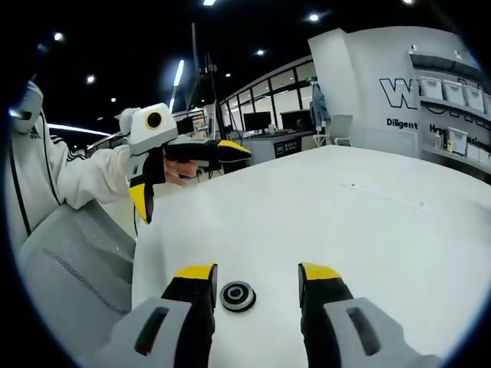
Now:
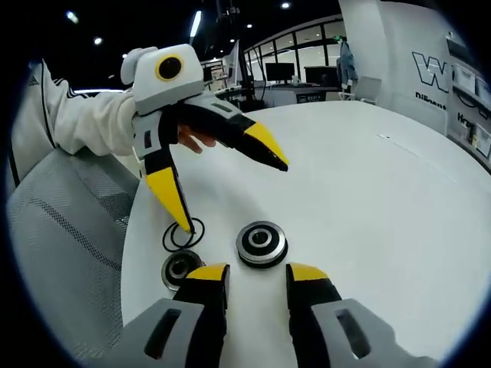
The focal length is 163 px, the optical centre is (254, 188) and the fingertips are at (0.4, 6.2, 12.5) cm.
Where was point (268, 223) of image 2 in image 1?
[241, 282]
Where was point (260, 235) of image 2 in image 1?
[235, 291]
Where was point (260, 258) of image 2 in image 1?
[235, 306]
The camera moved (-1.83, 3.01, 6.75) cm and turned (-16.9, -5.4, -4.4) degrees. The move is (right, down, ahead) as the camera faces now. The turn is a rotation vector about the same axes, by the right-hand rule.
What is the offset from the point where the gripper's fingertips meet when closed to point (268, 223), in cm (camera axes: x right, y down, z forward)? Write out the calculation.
Match in image 1: (241, 282)
Lens distortion: too large to triangulate
Depth by eye: about 14.0 cm
Right of the camera = (x - centre x) * depth / focal length = (268 - 254) * 14.0 / 163 = 1.2 cm
Down from the camera = (y - centre y) * depth / focal length = (223 - 188) * 14.0 / 163 = 3.0 cm
From the fingertips = (right, down, depth) - fingertips = (1.2, 3.0, 14.0) - (0.4, 6.2, 12.5) = (0.8, -3.2, 1.5) cm
Is that point where the fingertips would close? no
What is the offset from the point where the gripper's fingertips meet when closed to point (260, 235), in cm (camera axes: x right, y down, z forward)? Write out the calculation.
Match in image 1: (235, 291)
Lens distortion: too large to triangulate
Depth by eye: about 13.1 cm
Right of the camera: about 0.5 cm
Down from the camera: about 4.0 cm
From the fingertips = (right, down, depth) - fingertips = (0.5, 4.0, 13.1) - (0.4, 6.2, 12.5) = (0.1, -2.2, 0.6) cm
Is that point where the fingertips would close? no
